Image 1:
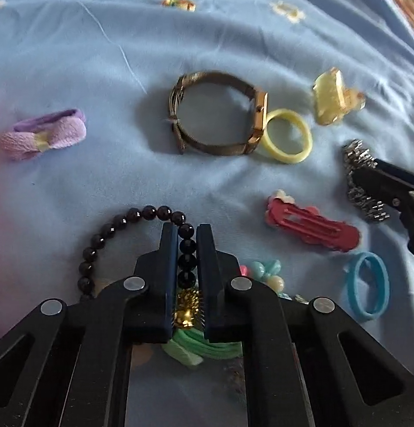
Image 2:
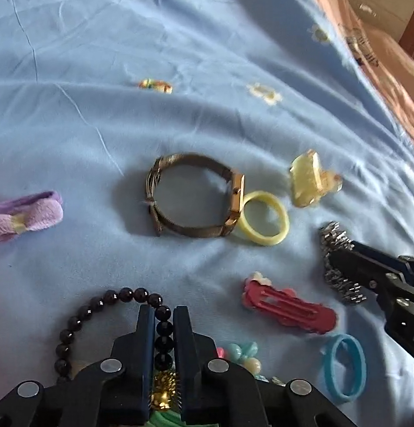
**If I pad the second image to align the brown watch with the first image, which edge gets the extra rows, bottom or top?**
Bottom

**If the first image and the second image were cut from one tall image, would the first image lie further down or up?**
Down

